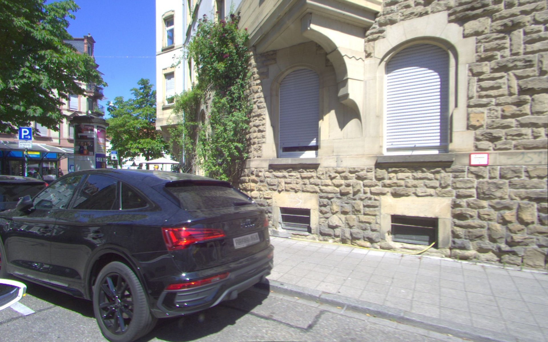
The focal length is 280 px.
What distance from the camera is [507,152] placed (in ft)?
14.7

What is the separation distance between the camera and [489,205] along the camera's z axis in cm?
460

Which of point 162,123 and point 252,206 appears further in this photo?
point 162,123

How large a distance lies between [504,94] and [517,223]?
1975mm

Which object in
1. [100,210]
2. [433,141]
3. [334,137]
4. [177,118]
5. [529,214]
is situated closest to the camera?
[100,210]

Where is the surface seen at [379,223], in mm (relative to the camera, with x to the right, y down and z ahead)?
(2052, 892, 5462)

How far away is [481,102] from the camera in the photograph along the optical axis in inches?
183

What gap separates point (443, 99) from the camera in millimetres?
5150

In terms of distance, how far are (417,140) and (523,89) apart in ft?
5.38

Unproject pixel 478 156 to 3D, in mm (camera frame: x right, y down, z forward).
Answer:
(3414, -324, 4677)

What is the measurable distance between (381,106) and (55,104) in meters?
11.2

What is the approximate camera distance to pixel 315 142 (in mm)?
6407

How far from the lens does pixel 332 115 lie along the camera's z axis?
6002 mm

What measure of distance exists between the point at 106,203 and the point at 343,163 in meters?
4.33

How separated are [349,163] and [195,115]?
10.2 m

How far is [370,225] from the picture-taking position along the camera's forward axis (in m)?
5.55

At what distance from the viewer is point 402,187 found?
5256mm

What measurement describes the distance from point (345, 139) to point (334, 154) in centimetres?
38

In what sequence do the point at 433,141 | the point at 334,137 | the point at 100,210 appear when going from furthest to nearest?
1. the point at 334,137
2. the point at 433,141
3. the point at 100,210

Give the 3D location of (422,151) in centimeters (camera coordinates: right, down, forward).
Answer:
(284, -46, 537)

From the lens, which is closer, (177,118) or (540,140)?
(540,140)

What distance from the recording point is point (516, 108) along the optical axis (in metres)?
4.44

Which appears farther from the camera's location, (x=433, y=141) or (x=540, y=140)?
(x=433, y=141)
